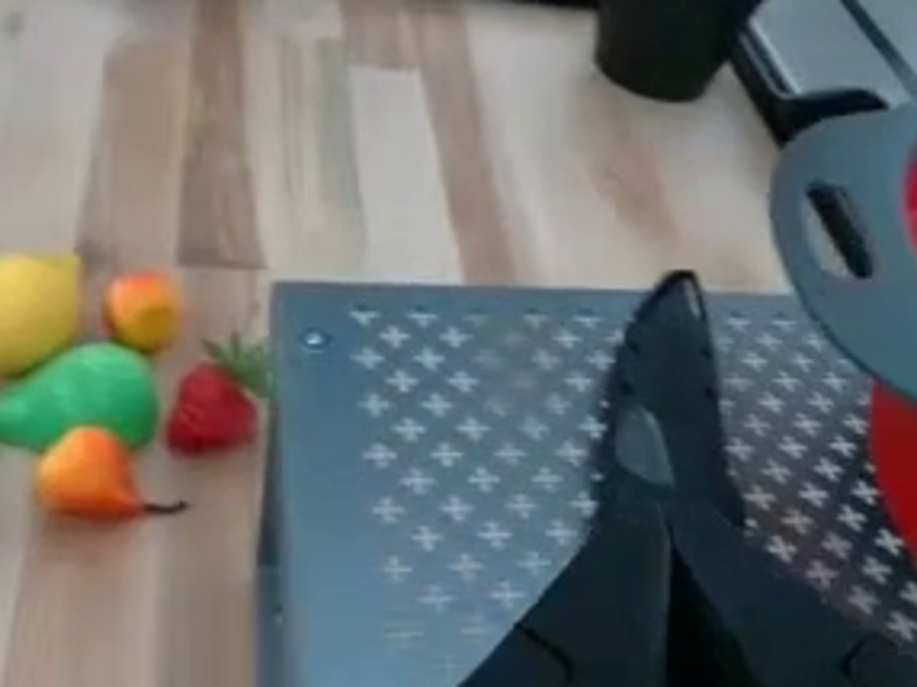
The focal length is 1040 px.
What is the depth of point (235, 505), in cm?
39.0
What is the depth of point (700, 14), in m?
0.629
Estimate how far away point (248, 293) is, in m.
0.469
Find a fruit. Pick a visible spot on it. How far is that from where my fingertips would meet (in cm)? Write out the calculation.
Where the fingertips would meet: pixel (665, 542), depth ~ 10.9 cm
Fruit: pixel (20, 290), depth ~ 39.4 cm
Forward = object depth - fingertip depth = 39.4 - 10.9 = 28.5 cm
Right of the fingertips ~ -21.8 cm
Down from the fingertips ~ -4.7 cm
Total distance = sqrt(forward**2 + right**2 + down**2) = sqrt(28.5**2 + (-21.8)**2 + (-4.7)**2) = 36.2 cm
